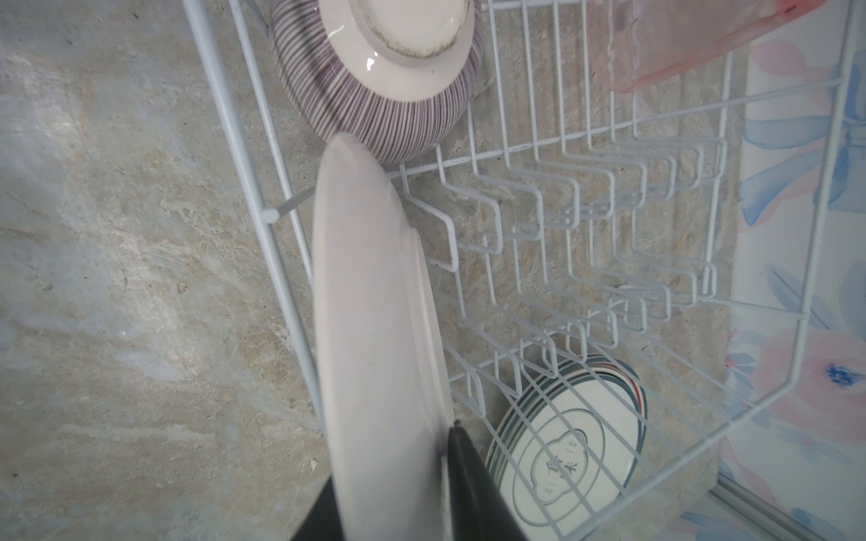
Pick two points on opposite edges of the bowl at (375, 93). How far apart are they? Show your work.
True size ≈ 8.9 cm
Edge pixels: (282, 82), (474, 82)
Apparent size = 474 − 282 = 192 px
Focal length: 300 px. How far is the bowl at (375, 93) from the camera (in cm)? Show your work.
Depth = focal length × true size / apparent size = 300 × 8.9 / 192 = 13.9 cm
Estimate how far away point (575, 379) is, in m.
0.275
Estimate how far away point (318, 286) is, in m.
0.062
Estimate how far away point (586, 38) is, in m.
0.242
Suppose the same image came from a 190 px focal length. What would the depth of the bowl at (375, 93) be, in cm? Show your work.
Depth = focal length × true size / apparent size = 190 × 8.9 / 192 = 8.8 cm
